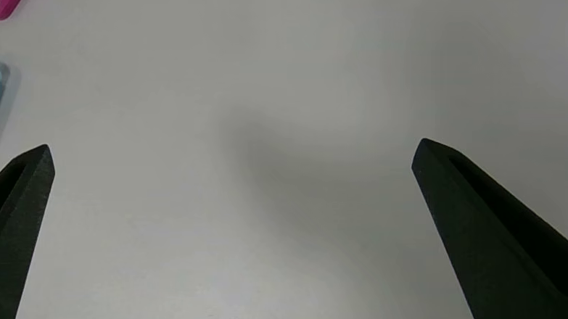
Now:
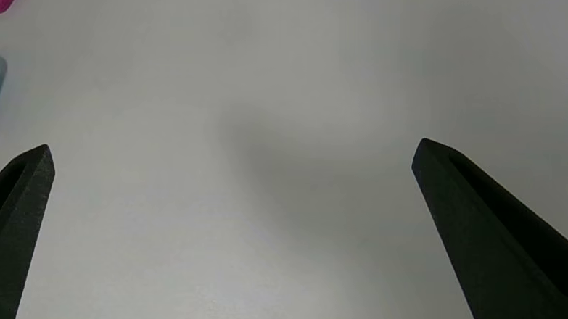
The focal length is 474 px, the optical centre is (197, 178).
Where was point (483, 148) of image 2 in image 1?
[482, 156]
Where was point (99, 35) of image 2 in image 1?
[101, 42]
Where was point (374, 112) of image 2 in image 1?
[374, 120]
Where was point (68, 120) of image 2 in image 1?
[70, 126]
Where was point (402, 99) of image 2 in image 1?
[402, 107]
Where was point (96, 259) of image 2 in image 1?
[98, 265]
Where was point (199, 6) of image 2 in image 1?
[200, 14]
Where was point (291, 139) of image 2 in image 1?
[292, 146]
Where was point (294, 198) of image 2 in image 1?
[294, 204]
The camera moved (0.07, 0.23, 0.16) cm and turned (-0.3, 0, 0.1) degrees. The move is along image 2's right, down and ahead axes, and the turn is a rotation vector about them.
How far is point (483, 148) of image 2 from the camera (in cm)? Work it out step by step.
Match in image 1: (482, 156)
Lens distortion: small
With the camera's turn undone = (482, 156) rotated by (0.3, 0, -0.1) degrees = (482, 153)
Shift in y = 153 - 148 = 5 px, too small to triangulate
Estimated depth ~ 22.4 cm
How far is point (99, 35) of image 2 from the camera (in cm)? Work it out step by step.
Match in image 1: (101, 42)
Lens distortion: small
With the camera's turn undone = (101, 42) rotated by (0.3, 0, -0.1) degrees = (101, 39)
Shift in y = 39 - 35 = 4 px, too small to triangulate
Estimated depth ~ 28.0 cm
